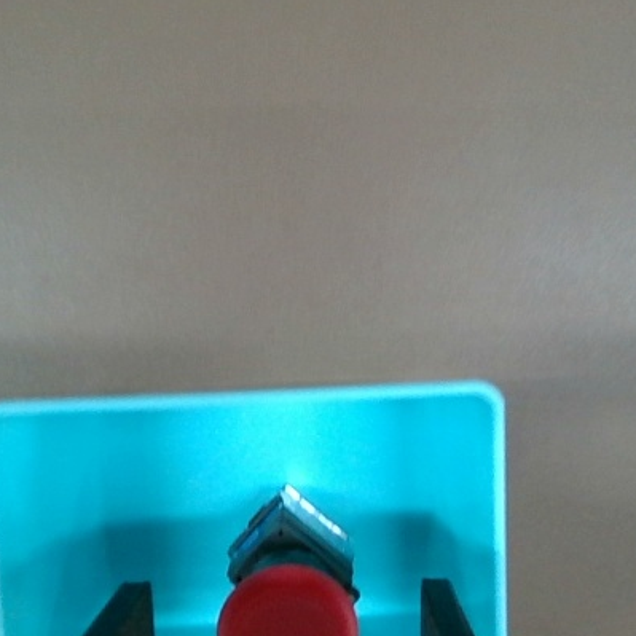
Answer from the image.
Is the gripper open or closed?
Open

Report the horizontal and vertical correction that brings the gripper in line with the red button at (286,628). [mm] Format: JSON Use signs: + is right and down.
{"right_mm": 0, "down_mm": 5}

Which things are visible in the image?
A blue tray, a red-topped object with a dark body, two dark gripper fingers and a plain brownish-grey surface

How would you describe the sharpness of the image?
Somewhat soft and grainy

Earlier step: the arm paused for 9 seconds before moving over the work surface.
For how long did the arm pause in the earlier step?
9 seconds

